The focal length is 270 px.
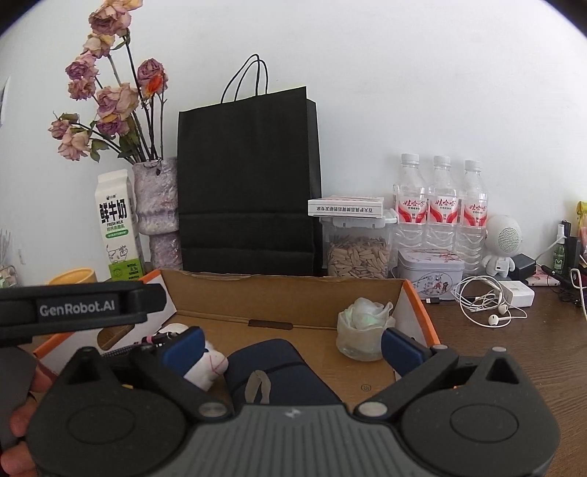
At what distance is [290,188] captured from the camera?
0.41 metres

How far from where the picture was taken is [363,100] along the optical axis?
43.5 cm

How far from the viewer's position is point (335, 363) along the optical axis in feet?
0.89

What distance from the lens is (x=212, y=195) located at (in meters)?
0.45

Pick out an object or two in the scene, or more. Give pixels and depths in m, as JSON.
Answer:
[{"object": "navy pouch", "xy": [272, 363], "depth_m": 0.217}, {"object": "white plush toy", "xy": [209, 363], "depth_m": 0.216}, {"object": "small cup", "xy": [361, 327], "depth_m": 0.250}, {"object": "tin", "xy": [429, 272], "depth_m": 0.379}, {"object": "seed jar", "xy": [358, 253], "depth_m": 0.412}]

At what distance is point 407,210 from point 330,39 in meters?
0.38

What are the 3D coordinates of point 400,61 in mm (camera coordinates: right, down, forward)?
(206, -393, 389)

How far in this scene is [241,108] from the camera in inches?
15.59

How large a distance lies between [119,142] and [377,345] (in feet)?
1.93

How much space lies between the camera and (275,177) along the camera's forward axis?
1.351 feet

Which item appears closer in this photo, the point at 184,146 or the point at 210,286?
the point at 210,286

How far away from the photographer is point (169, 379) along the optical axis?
6.7 centimetres

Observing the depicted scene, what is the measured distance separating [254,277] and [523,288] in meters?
0.43

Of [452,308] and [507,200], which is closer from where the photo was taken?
[452,308]

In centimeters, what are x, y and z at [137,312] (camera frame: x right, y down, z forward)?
(-6.8, 2.1, 10.3)

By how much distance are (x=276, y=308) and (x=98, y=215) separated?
1.341 feet

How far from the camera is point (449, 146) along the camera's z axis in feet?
1.39
